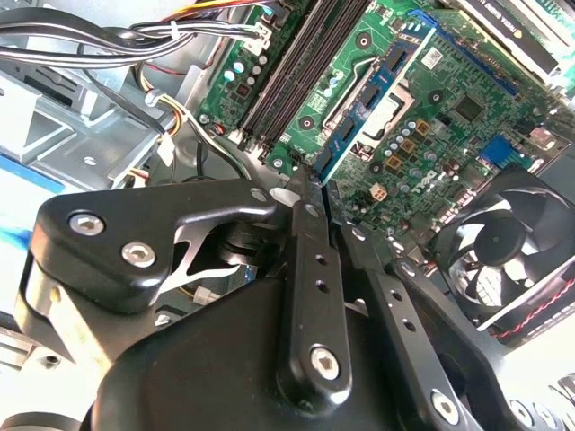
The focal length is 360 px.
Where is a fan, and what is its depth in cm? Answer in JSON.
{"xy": [512, 238], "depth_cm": 23.2}
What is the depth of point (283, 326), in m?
0.074
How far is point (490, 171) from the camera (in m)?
0.310
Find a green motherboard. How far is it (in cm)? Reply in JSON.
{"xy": [464, 114], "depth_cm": 29.1}
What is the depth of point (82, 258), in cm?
6.9
